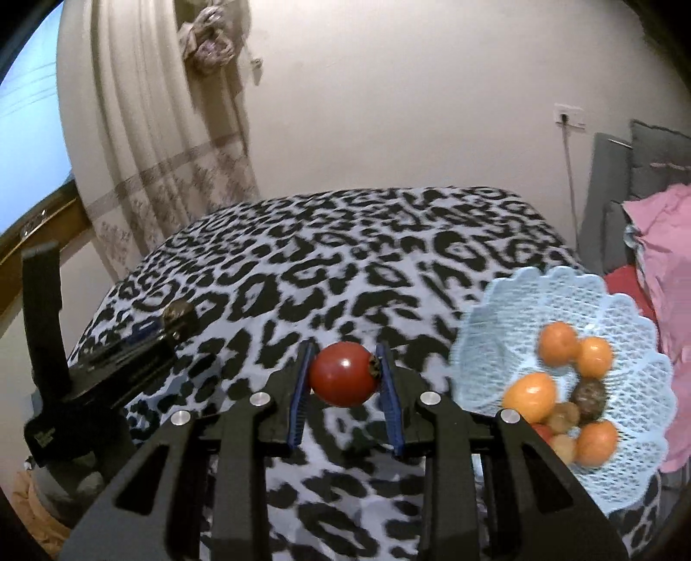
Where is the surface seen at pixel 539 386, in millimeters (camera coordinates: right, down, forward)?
(134, 70, 133)

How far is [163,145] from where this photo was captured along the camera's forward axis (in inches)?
27.12

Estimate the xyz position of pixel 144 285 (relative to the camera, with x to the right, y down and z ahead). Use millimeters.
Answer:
(-341, 3, 365)

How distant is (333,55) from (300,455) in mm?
1240

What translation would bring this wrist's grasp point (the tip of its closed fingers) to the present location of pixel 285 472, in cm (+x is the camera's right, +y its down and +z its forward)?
(-4.2, 10.1, 2.4)

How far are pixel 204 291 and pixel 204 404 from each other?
0.170 meters

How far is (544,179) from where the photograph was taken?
0.870 meters

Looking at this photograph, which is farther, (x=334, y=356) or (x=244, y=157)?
(x=244, y=157)

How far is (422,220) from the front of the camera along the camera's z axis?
38.2 cm

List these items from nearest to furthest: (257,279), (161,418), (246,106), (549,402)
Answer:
(549,402) < (161,418) < (257,279) < (246,106)

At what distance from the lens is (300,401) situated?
83 mm

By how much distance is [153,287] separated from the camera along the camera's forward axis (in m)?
0.355

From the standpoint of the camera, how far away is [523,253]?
0.285m

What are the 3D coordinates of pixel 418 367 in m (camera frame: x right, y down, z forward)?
(0.063, 0.069, 0.205)

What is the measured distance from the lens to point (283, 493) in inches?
5.53

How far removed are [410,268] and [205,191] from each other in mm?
943

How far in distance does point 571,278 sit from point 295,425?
10.05 inches

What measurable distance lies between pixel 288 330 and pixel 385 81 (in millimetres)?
1056

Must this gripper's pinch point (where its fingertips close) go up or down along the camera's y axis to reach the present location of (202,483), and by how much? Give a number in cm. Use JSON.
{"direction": "down", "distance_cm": 2.0}

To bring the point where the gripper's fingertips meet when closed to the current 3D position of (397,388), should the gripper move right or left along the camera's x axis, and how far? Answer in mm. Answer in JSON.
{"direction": "right", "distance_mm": 18}

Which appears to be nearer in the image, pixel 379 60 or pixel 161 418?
pixel 161 418

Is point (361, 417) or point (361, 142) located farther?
point (361, 142)

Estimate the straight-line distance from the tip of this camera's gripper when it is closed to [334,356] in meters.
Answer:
0.026

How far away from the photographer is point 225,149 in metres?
1.076

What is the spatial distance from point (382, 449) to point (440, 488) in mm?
138

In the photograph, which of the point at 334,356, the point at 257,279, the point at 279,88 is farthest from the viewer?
the point at 279,88

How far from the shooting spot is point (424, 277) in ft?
0.922
